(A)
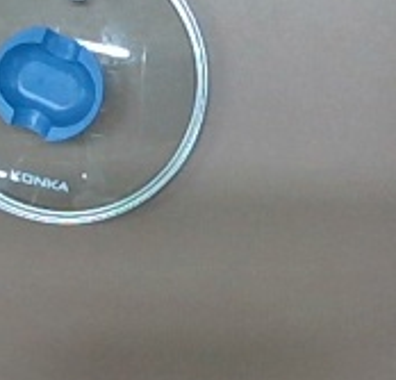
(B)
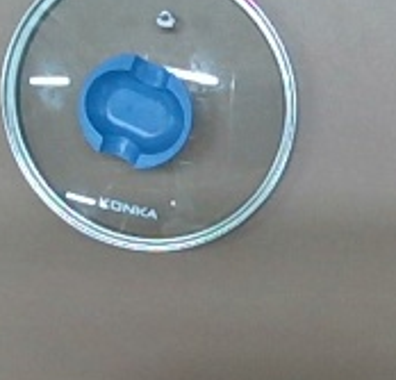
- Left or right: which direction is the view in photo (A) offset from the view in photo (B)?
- Right
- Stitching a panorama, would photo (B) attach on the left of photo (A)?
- Yes
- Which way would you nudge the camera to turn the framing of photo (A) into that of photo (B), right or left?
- Left
